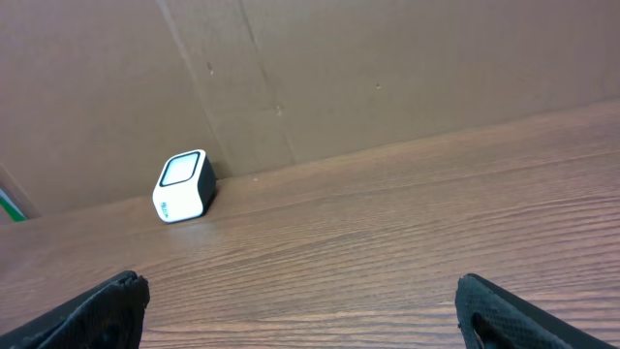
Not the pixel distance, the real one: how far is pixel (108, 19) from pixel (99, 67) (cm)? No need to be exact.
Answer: About 10 cm apart.
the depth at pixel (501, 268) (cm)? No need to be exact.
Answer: It's about 30 cm away.
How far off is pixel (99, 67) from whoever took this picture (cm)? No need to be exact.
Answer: Looks like 62 cm.
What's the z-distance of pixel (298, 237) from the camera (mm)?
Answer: Its depth is about 428 mm.
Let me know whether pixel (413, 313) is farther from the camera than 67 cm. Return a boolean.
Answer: False
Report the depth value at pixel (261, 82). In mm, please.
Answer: Somewhere near 590 mm.
